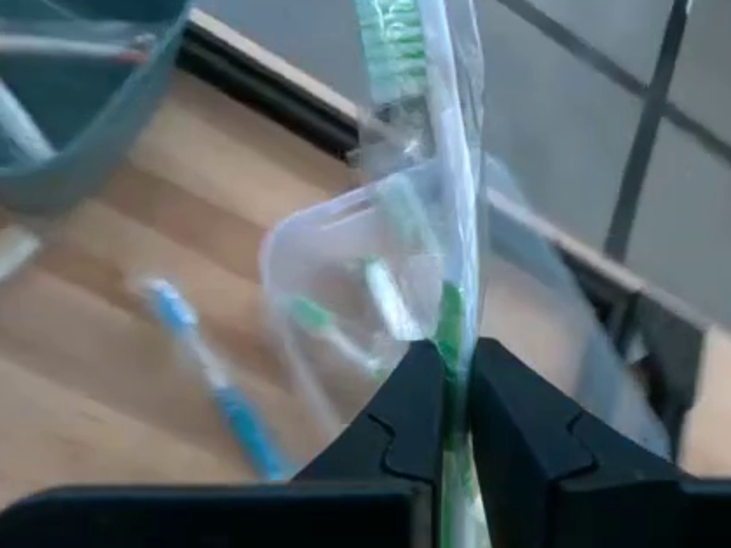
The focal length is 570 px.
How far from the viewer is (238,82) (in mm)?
338

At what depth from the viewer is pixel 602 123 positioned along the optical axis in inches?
65.02

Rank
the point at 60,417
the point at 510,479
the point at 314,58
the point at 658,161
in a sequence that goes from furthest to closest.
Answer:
the point at 658,161 → the point at 314,58 → the point at 60,417 → the point at 510,479

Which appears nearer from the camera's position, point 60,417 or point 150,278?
point 60,417

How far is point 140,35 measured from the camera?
292mm

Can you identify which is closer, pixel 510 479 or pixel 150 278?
pixel 510 479

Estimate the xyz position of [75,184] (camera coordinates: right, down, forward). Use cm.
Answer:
(-13.8, -4.3, 27.8)

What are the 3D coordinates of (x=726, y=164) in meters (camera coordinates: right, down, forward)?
(1.210, -0.365, 1.788)

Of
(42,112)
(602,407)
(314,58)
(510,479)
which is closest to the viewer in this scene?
(510,479)

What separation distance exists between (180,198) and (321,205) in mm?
78

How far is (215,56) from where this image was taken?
0.34 m

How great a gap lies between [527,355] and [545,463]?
30.6cm

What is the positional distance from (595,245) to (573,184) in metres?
0.18

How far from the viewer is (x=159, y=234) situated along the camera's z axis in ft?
1.01

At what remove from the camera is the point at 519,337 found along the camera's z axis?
13.95 inches

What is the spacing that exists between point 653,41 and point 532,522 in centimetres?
220.5

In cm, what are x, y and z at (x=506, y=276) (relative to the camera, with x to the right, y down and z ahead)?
(9.4, 0.2, 36.6)

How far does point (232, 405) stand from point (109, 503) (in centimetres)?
26.3

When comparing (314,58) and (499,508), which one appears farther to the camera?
(314,58)

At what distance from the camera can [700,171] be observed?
5.690 ft

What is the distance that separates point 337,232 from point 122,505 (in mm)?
285

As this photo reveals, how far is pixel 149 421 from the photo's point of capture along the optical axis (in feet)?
0.92

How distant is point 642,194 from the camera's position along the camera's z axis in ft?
5.30
